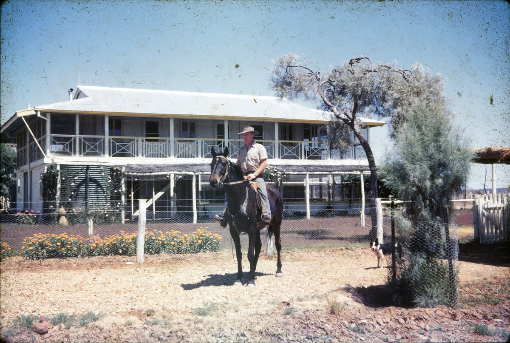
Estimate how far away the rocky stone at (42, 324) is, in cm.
473.4
